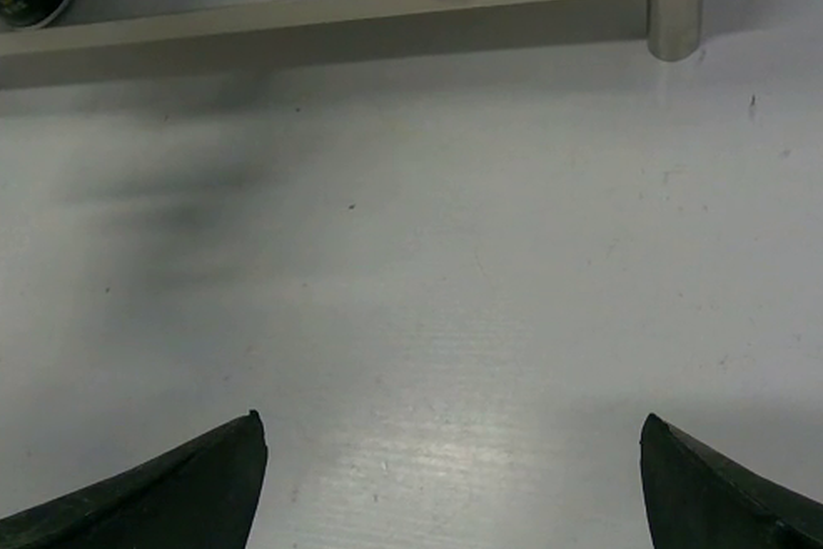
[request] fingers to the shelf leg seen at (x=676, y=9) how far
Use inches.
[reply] The shelf leg seen at (x=676, y=9) is 9.2in away.
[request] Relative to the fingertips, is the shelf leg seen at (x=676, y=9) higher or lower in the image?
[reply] The shelf leg seen at (x=676, y=9) is higher in the image.
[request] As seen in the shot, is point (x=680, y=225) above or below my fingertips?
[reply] Point (x=680, y=225) appears above the fingertips in the shot.
